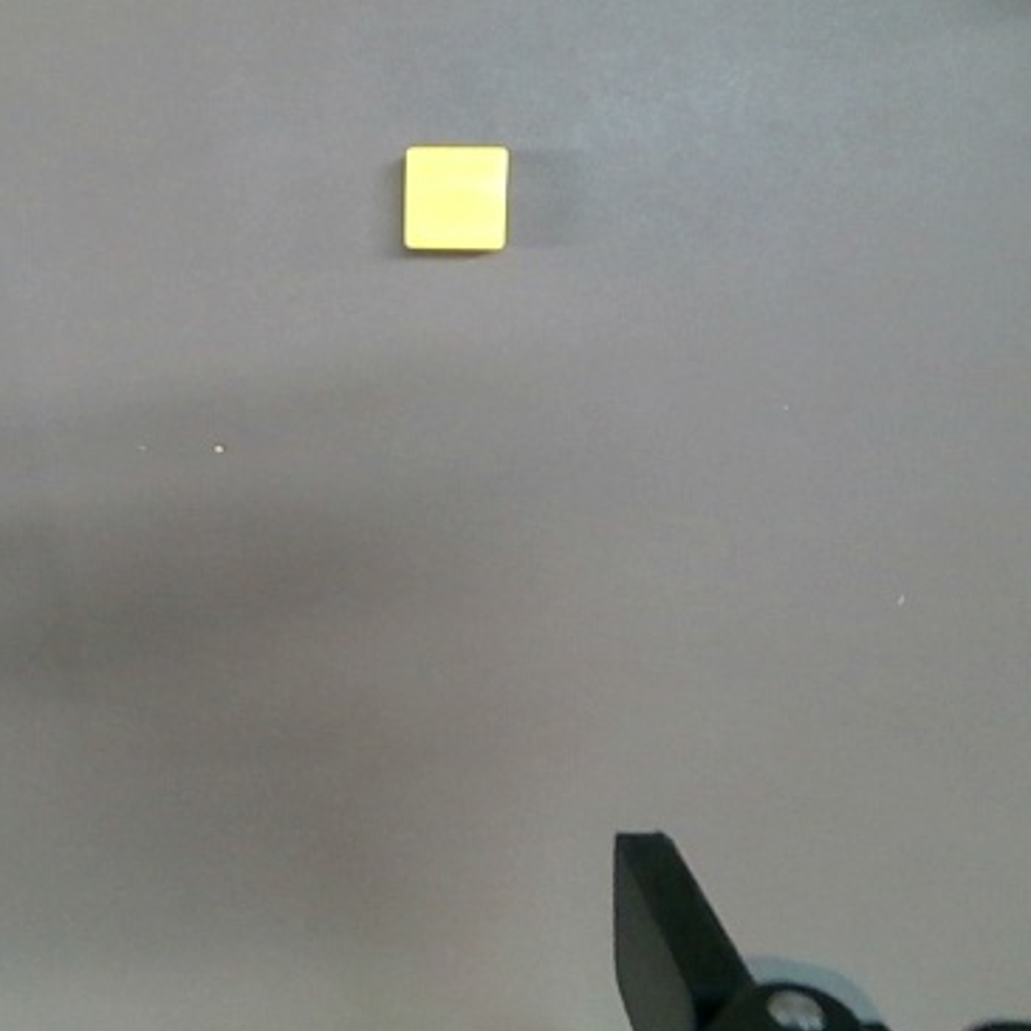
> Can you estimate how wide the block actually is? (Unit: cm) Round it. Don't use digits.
Five centimetres.
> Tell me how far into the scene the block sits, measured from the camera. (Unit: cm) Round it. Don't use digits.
Fifty-four centimetres.
